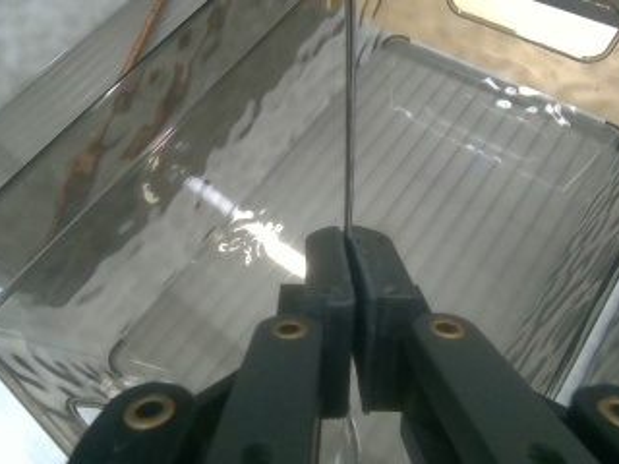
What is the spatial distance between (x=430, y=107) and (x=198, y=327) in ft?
0.580

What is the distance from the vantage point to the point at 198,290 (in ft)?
0.693

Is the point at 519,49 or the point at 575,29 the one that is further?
the point at 519,49

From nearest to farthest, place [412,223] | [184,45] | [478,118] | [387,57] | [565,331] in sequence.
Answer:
[565,331] < [184,45] < [412,223] < [478,118] < [387,57]

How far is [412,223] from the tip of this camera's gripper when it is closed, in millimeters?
112

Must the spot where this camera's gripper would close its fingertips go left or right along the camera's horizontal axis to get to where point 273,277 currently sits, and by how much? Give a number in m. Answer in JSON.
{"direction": "left", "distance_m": 0.026}

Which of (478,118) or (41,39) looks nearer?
(478,118)

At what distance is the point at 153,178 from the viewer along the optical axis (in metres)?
0.166

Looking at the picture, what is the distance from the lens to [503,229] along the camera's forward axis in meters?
0.209

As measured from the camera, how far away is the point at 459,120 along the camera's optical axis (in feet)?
0.782

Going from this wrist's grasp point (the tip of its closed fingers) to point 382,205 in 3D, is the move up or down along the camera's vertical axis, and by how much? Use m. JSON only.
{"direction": "up", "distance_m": 0.020}

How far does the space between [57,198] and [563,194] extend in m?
0.240

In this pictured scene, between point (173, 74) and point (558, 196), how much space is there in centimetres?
19.7

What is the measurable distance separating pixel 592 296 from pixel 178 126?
0.151 metres

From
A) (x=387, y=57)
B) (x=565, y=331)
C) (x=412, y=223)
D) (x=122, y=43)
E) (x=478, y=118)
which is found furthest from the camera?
(x=122, y=43)

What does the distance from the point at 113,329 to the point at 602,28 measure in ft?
0.876

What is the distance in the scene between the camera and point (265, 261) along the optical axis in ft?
0.702

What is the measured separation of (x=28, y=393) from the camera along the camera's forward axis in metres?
0.124

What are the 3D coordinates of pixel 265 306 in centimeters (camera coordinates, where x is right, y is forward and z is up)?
(-2.1, 20.4, -3.6)

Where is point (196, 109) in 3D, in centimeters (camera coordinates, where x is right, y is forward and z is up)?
(-4.5, 16.6, 4.9)

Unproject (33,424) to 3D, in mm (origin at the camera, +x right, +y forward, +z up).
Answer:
(-129, 194, -90)

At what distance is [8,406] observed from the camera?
19.9 centimetres

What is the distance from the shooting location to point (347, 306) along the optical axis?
7.6 cm

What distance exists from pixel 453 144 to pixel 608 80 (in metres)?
0.078

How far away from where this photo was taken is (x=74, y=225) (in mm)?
145

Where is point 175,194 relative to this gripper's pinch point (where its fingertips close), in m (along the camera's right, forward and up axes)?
(-0.067, 0.070, 0.023)

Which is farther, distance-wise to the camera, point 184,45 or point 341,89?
point 341,89
